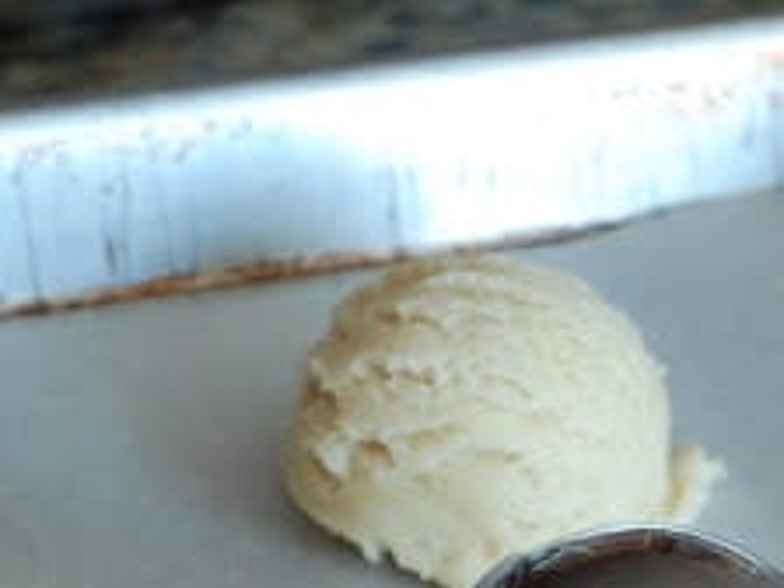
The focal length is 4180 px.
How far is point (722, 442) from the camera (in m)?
0.580
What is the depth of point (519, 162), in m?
0.610
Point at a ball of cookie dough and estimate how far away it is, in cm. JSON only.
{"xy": [484, 418], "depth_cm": 54.8}
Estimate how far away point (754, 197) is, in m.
0.618
